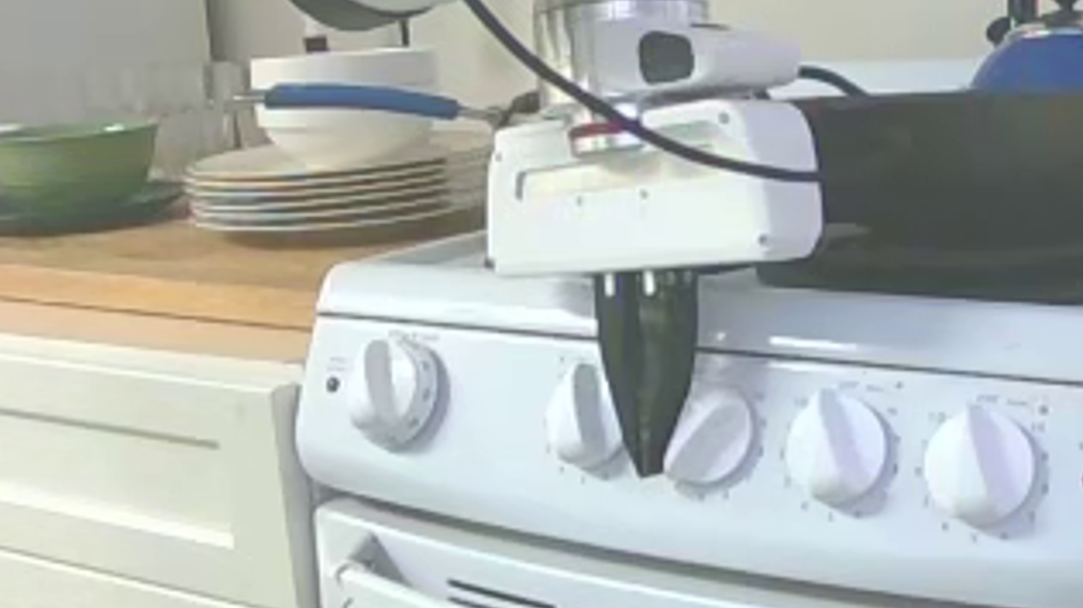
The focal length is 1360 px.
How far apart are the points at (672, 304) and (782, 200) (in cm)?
8.8
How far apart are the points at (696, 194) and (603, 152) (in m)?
0.067
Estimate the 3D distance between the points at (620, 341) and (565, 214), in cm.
6.9
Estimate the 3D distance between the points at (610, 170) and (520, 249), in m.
0.076
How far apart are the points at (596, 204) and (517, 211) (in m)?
0.060
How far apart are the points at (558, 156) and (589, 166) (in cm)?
2.1
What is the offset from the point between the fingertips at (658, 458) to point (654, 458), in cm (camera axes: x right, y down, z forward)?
-0.1, -0.3, -1.4
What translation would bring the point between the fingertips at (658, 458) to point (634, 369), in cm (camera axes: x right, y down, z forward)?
-1.1, -4.4, -0.3
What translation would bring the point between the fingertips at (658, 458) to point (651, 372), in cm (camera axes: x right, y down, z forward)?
-0.2, -4.3, -1.3
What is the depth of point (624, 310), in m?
0.655
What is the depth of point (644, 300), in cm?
64.5
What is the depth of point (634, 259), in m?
0.641
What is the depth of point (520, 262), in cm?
69.6
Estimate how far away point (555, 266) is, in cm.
67.9
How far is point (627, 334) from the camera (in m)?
0.654
